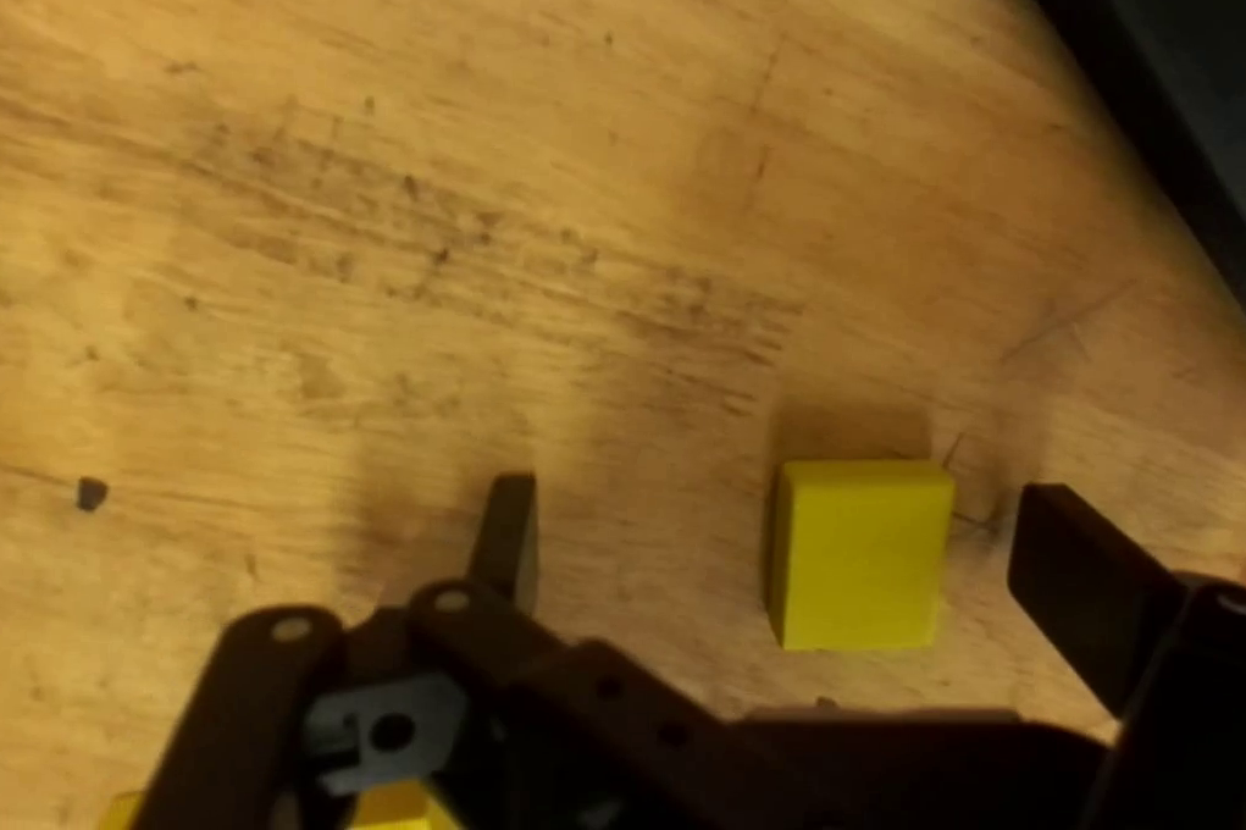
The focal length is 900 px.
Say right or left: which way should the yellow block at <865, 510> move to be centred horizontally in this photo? left
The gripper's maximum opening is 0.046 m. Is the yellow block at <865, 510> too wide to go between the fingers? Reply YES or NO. NO
